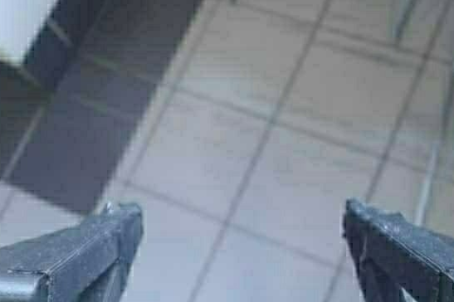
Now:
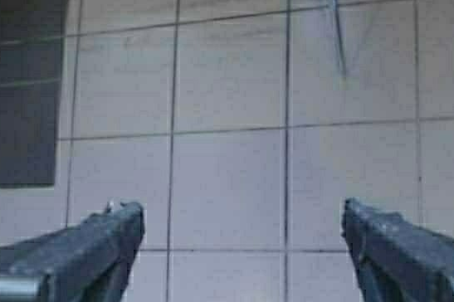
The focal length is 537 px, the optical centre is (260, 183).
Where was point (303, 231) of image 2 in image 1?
out of view
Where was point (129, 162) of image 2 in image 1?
[171, 231]
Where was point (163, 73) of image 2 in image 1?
[239, 161]
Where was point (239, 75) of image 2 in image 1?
[310, 197]
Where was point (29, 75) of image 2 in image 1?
[112, 102]
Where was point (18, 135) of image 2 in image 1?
[77, 155]
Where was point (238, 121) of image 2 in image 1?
[291, 242]
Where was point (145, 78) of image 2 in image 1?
[220, 158]
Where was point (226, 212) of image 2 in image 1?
out of view
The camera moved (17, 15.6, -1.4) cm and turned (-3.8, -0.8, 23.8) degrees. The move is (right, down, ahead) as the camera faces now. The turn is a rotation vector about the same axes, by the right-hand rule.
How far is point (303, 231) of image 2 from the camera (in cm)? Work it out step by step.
In image 1: out of view, so can't triangulate
Depth by eye ≈ 116.9 cm
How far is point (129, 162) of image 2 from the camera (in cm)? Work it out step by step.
In image 1: (171, 231)
Lens distortion: small
With the camera's turn undone = (171, 231) rotated by (3.8, 0.8, -23.8) degrees = (198, 226)
Parallax in x = 198 - 129 = 69 px
Pixels from centre = 198 - 260 = -62 px
Depth = (focal length × move right - pixels from centre × move ahead) / parallax = (537 × 17 - (-62) × (-1.4)) / 69 = (9129 - 86.8) / 69 = 9042.2 / 69 = 131.0 cm
